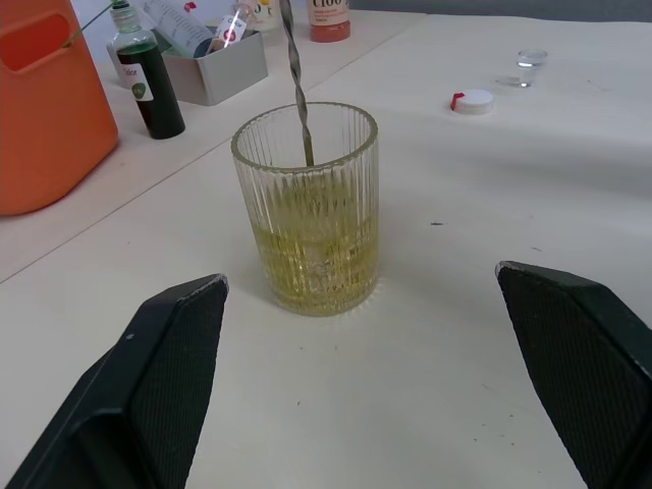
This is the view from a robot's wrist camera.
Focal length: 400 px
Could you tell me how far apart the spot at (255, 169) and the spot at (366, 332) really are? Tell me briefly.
Approximately 10.2 centimetres.
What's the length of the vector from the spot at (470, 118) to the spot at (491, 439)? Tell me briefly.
It comes to 30.2 centimetres.
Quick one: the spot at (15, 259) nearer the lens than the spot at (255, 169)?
No.
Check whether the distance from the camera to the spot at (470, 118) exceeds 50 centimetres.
No.
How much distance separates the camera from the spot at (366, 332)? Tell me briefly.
Estimated at 21.2 centimetres.
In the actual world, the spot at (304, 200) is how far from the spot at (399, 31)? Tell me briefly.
They're about 55.4 centimetres apart.
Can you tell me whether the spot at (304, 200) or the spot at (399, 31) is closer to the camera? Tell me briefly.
the spot at (304, 200)
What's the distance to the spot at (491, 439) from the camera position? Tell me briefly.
That's 16.1 centimetres.
